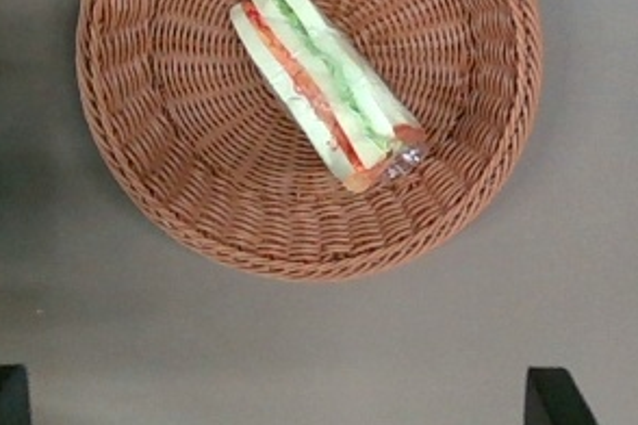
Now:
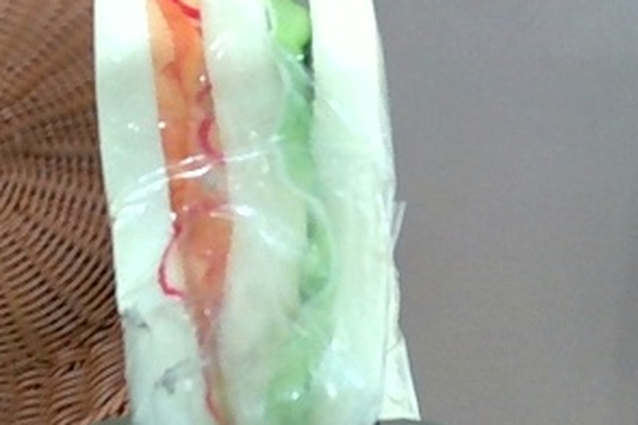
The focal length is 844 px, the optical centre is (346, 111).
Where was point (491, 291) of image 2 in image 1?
out of view
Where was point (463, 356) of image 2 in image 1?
out of view
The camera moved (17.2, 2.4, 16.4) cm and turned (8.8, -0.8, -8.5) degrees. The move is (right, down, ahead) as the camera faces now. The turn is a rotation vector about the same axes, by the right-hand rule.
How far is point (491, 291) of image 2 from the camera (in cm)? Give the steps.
Same point in image 1: out of view, so can't triangulate
Depth ~ 41.4 cm
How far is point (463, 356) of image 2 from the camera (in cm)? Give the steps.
Same point in image 1: out of view, so can't triangulate
Depth ~ 41.9 cm
